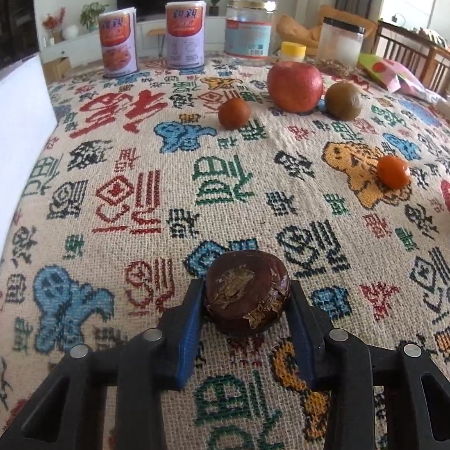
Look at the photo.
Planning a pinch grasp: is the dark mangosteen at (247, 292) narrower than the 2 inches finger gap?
yep
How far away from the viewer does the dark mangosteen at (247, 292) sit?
10.3 centimeters
